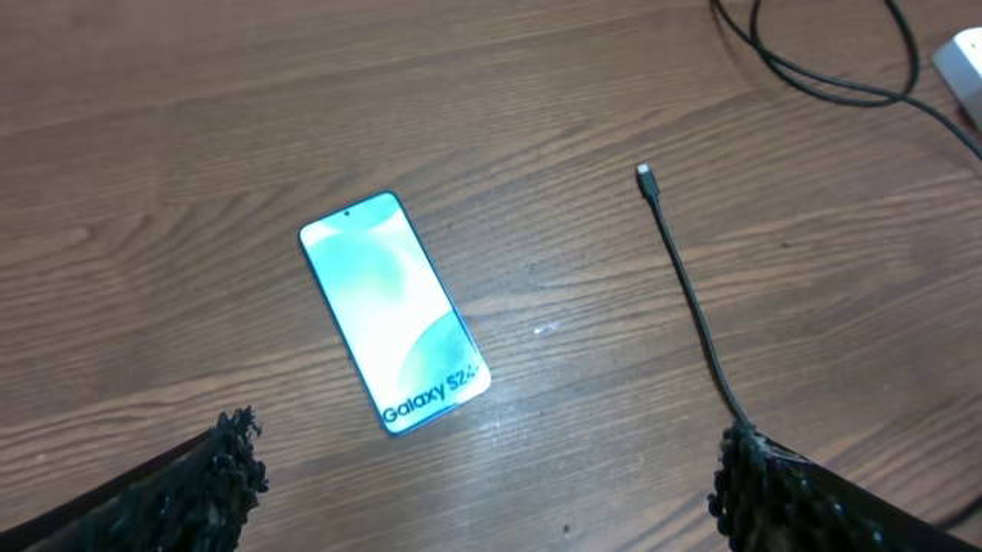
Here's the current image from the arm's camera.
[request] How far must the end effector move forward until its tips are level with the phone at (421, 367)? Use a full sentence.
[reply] The gripper's remaining advance to be level with the phone at (421, 367) is 19.4 centimeters.
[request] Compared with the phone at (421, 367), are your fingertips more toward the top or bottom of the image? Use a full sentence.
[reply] The fingertips are closer to the bottom edge than the phone at (421, 367).
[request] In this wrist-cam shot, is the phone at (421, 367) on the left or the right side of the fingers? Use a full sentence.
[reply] To line up with the phone at (421, 367), the gripper must shift left.
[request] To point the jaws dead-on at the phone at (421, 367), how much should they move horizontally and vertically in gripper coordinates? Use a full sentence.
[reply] The in-plane displacement from the gripper axis to the phone at (421, 367) amounts to 4.6 centimeters to the left and 12.3 centimeters down.
